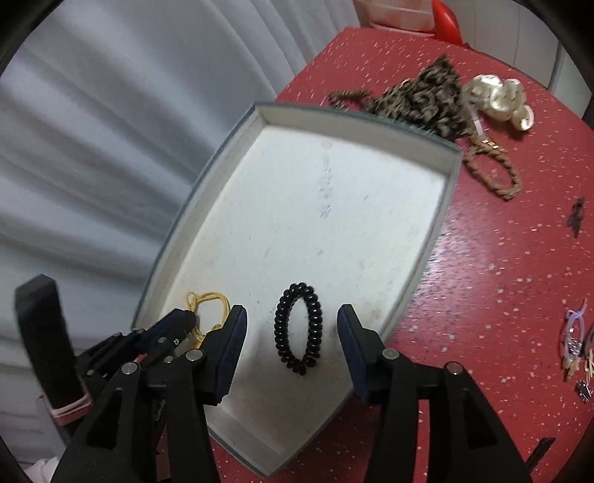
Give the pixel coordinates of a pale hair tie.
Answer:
[575, 338]

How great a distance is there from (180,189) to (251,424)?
428 millimetres

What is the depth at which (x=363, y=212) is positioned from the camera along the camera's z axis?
0.543 feet

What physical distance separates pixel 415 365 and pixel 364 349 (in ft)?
0.07

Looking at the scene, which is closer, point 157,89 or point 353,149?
point 353,149

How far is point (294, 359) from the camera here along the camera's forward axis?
0.15m

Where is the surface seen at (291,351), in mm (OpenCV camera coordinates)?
(1, 73, 159)

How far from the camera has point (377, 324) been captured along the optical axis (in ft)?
0.47

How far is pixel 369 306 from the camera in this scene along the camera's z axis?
0.486 feet

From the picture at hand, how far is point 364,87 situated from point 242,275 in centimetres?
24.5

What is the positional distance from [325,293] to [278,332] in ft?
0.15

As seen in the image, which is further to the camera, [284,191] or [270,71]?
[270,71]

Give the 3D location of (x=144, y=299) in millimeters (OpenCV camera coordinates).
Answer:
(-158, 49, 206)

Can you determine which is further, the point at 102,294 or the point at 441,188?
the point at 102,294

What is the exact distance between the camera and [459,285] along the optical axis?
0.424 feet

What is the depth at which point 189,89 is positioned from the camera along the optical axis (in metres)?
0.30

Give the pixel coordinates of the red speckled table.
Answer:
[501, 260]

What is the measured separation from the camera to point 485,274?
12.2 centimetres

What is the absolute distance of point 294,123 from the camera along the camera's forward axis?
8.12 inches
